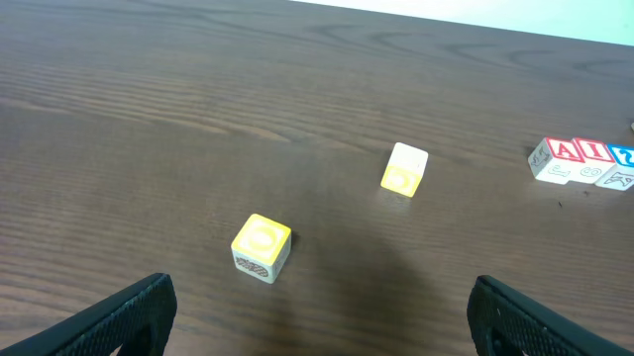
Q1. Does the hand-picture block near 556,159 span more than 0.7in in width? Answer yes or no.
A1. Yes.

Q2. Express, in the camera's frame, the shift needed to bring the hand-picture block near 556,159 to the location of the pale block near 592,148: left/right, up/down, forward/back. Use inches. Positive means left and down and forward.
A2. (-1.7, -0.4, +0.4)

